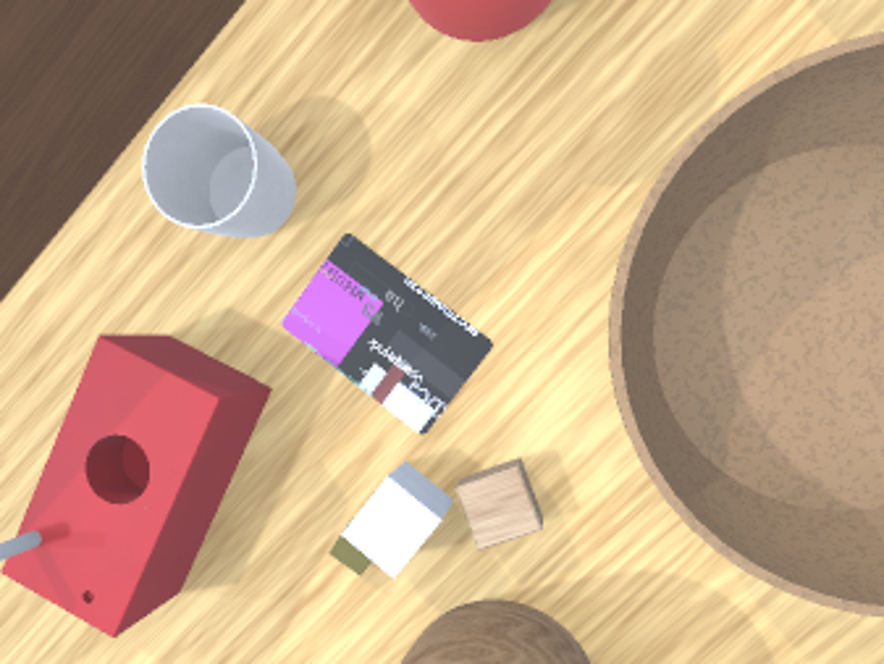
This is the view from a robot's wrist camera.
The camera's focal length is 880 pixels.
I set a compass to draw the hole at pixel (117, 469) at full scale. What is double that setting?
29 mm
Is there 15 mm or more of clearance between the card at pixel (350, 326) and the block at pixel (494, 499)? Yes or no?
yes
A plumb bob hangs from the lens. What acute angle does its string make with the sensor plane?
83°
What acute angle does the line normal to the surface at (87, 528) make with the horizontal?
90°
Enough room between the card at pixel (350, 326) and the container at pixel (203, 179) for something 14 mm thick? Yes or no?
yes
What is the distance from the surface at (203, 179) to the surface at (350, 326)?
96 mm
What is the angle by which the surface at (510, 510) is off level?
0°
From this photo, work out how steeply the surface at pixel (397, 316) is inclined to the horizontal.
0°
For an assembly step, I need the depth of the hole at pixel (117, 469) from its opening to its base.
32 mm
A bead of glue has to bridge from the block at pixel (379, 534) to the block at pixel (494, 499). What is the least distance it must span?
7 mm
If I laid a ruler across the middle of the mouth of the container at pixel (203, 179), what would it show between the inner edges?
46 mm
